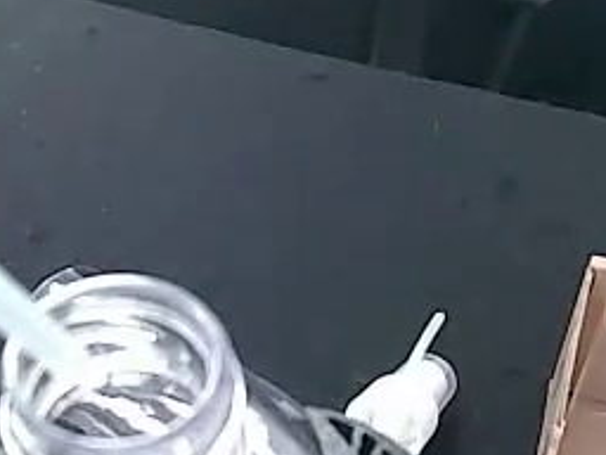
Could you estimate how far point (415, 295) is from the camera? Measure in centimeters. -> 34.9 centimeters
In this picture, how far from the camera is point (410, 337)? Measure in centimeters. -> 33.5 centimeters
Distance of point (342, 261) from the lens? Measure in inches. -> 14.1 inches
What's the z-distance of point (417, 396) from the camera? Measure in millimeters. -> 299 millimeters
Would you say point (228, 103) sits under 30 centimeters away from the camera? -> no
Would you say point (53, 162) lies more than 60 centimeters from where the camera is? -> no
